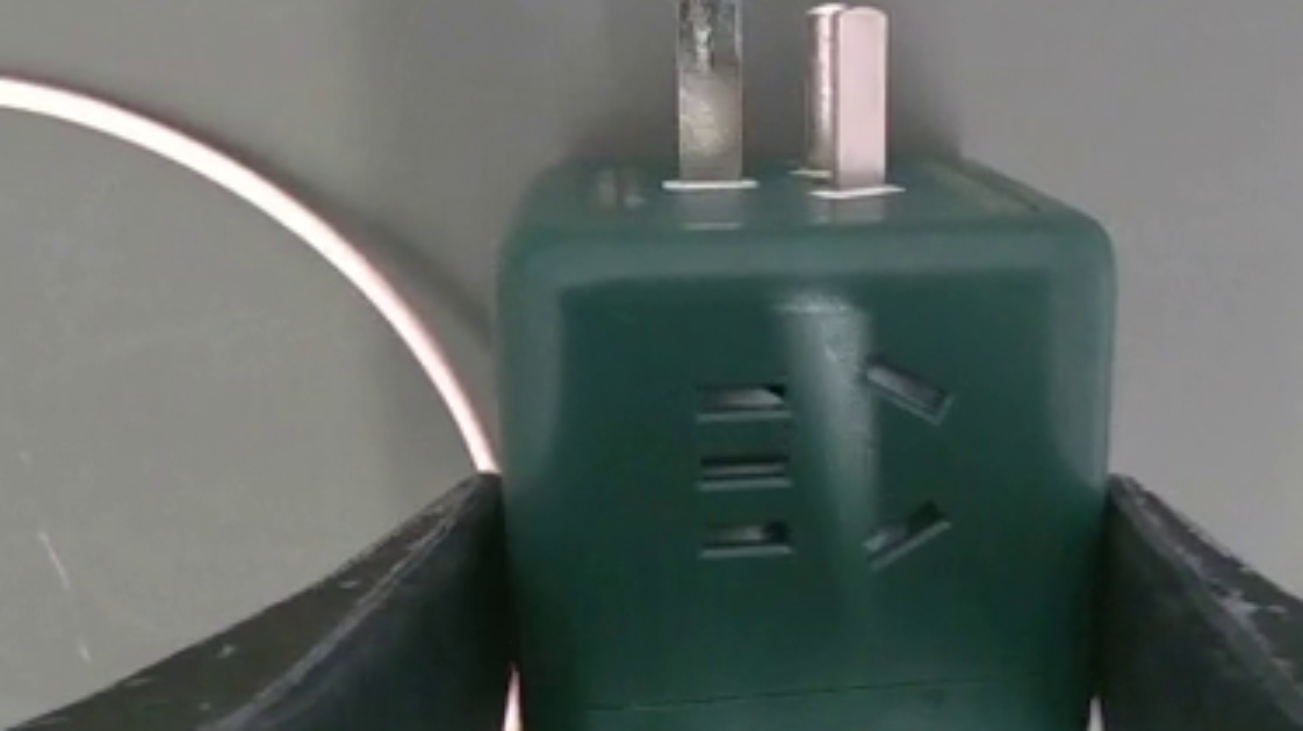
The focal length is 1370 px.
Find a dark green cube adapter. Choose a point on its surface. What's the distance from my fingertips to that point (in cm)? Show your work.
Where the fingertips would meet: at (805, 507), depth ≈ 14.9 cm
Dark green cube adapter: at (806, 395), depth ≈ 12.2 cm
Forward = object depth - fingertip depth = 12.2 - 14.9 = -2.7 cm
Right of the fingertips ≈ 0.1 cm
Down from the fingertips ≈ -1.4 cm
Total distance = sqrt(forward^2 + right^2 + down^2) = sqrt((-2.7)^2 + 0.1^2 + (-1.4)^2) = 3.0 cm
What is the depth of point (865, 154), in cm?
14.7
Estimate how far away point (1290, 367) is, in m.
0.189
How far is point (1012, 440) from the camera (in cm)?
12.6
